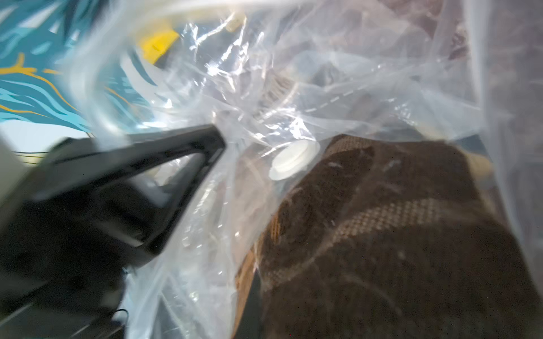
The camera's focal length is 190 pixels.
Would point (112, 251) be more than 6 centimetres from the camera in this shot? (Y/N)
Y
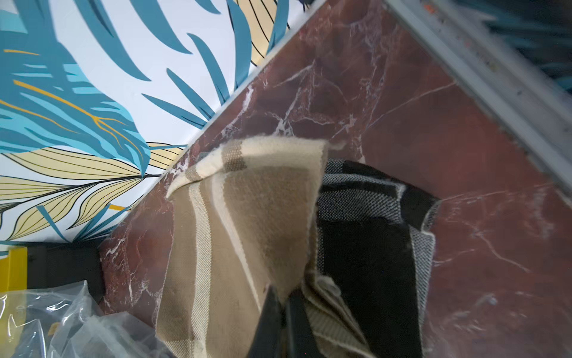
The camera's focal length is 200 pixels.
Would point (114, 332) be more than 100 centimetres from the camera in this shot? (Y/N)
N
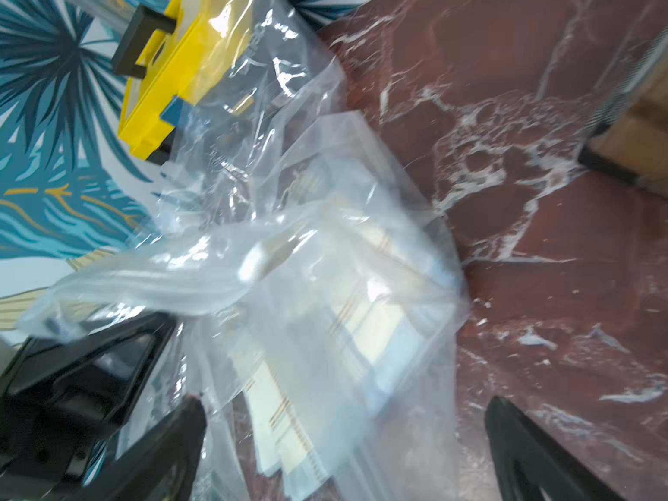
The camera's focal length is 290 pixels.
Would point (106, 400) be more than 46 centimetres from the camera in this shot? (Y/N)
N
